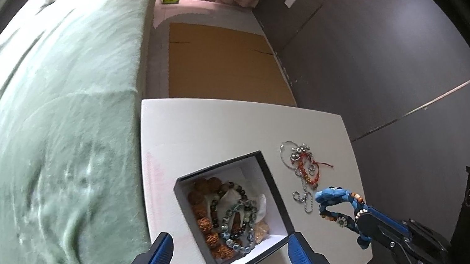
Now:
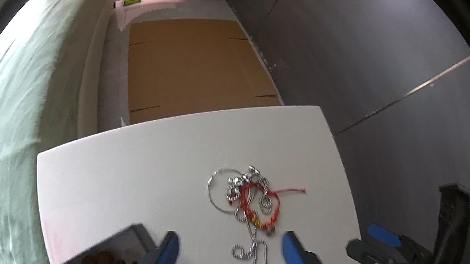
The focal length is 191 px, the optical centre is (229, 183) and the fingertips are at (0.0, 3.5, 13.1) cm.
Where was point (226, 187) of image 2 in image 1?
[290, 152]
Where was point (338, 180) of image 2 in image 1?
[352, 168]
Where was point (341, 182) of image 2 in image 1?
[354, 170]
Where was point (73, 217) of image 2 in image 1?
[178, 153]
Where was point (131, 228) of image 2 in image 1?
[253, 155]
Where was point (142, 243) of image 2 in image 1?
[261, 168]
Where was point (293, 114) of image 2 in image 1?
[323, 117]
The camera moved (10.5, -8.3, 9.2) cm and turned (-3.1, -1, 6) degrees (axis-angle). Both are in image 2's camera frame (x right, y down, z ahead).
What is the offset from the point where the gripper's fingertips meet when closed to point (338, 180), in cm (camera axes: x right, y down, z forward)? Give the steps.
Same point in image 1: (352, 168)
Lens distortion: too large to triangulate
Depth ~ 26.5 cm
Right of the camera ~ 17.0 cm
Down from the camera ~ -0.5 cm
Offset = (right, down, depth) - fingertips = (17.0, -0.5, 26.5) - (0.0, 3.5, 13.1) = (17.0, -4.0, 13.4) cm
Is that point where the fingertips would close? no
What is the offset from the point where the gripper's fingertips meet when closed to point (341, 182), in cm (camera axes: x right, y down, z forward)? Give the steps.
Same point in image 1: (354, 170)
Lens distortion: too large to triangulate
Depth ~ 26.6 cm
Right of the camera ~ 17.8 cm
Down from the camera ~ -0.3 cm
Offset = (right, down, depth) - fingertips = (17.8, -0.3, 26.6) - (0.0, 3.5, 13.1) = (17.8, -3.8, 13.5) cm
Is that point where the fingertips would close? no
